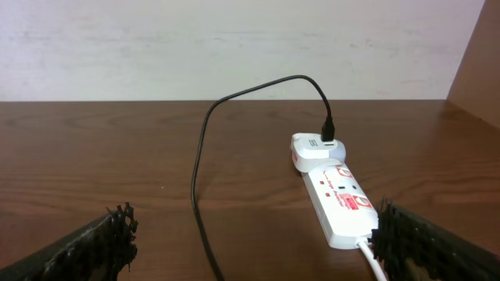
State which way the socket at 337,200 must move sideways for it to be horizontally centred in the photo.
Left
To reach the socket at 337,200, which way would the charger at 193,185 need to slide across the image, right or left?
Right
